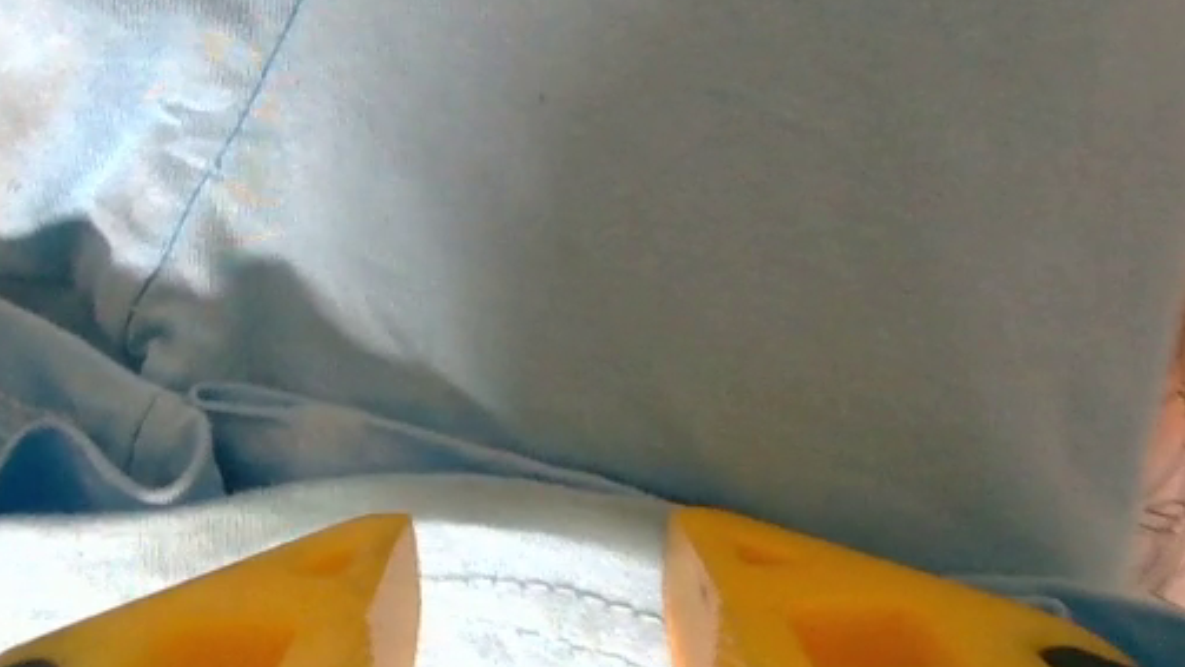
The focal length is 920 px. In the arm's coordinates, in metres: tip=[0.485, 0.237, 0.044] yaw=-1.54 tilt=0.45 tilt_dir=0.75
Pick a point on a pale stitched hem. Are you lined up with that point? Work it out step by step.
Pale stitched hem: pixel (550, 628)
Where the gripper would land: (565, 519)
Offset right in the picture ≈ -0.003 m
Offset up in the picture ≈ -0.015 m
Picture right, in the arm's axes = (cos(yaw), sin(yaw)) = (cos(-1.54), sin(-1.54)) = (0.031, -1.000)
Picture up, in the arm's axes = (-sin(yaw), cos(yaw)) = (1.000, 0.031)
Move = offset right * picture right + offset up * picture up = -0.003 * (0.031, -1.000) + (-0.015) * (1.000, 0.031) = (-0.015, 0.003) m
New position = tip + move = (0.485, 0.237) + (-0.015, 0.003) = (0.470, 0.240) m
Distance to move = sqrt((-0.015)^2 + 0.003^2) = 0.015 m
Lined up (within 0.02 m)? 0.015 < 0.02, so yes
